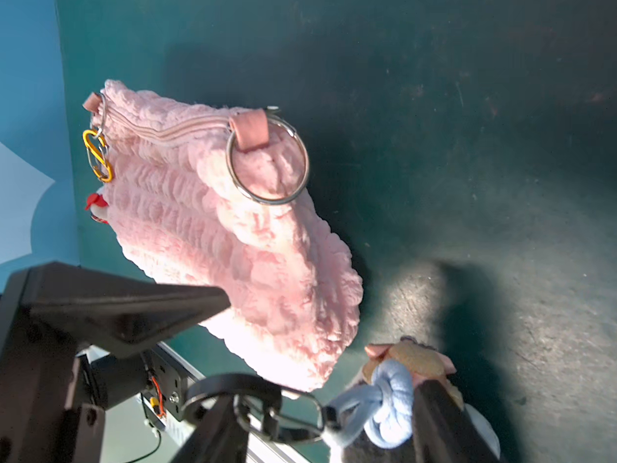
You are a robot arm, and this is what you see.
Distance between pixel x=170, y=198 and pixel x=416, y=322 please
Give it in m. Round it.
Roughly 0.19 meters

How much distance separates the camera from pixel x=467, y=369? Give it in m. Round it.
Roughly 0.20 meters

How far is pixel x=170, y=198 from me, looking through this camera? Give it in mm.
Roughly 239 millimeters

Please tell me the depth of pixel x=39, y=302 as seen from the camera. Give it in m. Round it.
Roughly 0.14 meters

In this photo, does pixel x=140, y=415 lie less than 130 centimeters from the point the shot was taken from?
Yes

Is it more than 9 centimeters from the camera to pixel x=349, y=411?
Yes

